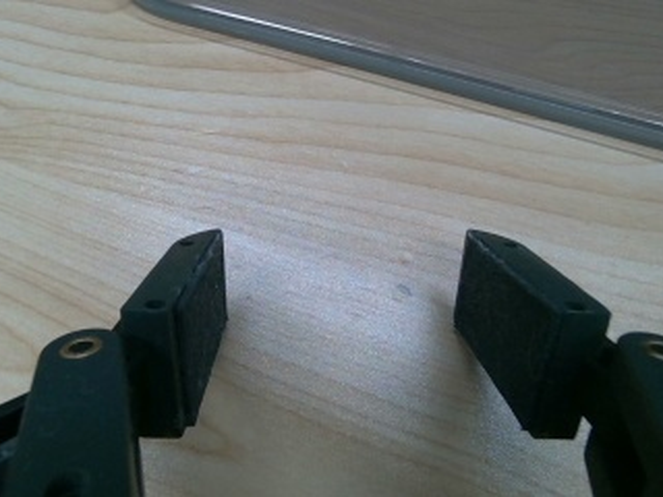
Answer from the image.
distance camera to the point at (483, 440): 9.6 cm.
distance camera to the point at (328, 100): 14.3 cm.
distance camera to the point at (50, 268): 11.0 cm.
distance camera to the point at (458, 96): 14.6 cm.
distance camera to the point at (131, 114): 13.7 cm.
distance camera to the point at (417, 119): 14.0 cm.
